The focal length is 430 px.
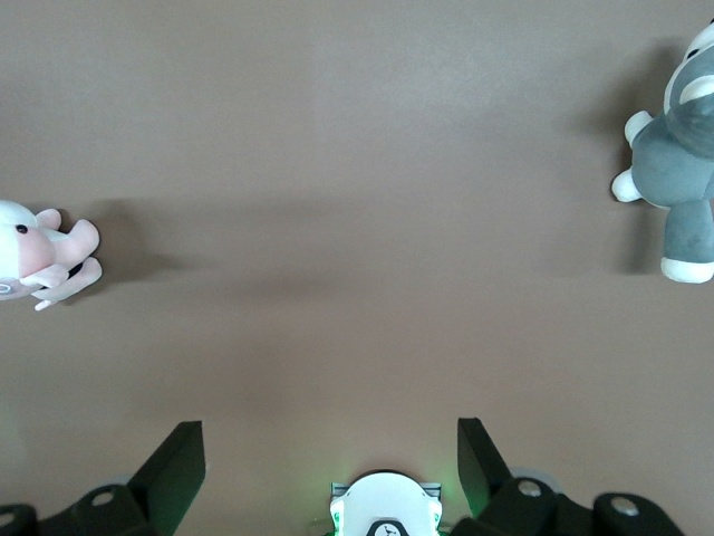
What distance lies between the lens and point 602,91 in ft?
1.747

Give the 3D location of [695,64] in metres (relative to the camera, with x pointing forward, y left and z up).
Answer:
(0.418, -0.328, 0.200)

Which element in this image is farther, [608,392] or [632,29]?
[608,392]

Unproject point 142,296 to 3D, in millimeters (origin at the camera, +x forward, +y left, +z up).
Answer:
(636, 322, -39)

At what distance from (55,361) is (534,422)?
2.505 feet

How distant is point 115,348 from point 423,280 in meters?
0.483

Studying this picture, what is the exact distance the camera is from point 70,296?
2.096 feet

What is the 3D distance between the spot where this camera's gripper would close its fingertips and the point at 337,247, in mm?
450

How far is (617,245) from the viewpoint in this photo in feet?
1.935

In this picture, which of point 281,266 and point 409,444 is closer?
point 281,266

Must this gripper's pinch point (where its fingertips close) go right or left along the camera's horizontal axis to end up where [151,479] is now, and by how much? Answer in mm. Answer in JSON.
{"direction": "left", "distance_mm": 45}

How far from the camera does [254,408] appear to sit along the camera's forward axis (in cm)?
68.7

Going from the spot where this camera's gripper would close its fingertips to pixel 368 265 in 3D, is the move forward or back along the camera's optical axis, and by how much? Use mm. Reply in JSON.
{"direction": "forward", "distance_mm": 447}

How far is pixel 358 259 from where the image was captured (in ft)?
1.997

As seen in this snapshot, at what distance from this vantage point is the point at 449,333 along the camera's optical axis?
638 millimetres

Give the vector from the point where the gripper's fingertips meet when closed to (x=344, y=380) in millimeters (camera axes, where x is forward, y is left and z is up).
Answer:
(503, 13, -111)

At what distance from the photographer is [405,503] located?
67.7 cm

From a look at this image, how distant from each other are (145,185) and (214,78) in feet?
0.568

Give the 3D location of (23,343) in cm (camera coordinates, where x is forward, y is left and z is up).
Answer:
(66.6, 52.3, -11.5)

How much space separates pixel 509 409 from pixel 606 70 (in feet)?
1.610

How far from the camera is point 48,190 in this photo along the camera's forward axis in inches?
23.33

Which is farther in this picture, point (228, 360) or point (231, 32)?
point (228, 360)

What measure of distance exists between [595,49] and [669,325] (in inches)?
15.72

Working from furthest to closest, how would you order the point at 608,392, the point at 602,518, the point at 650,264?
the point at 608,392 > the point at 650,264 > the point at 602,518

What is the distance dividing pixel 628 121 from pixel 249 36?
19.02 inches

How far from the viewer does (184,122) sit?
56.0 cm

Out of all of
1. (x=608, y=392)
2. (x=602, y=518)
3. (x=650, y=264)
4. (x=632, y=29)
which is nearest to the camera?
(x=602, y=518)
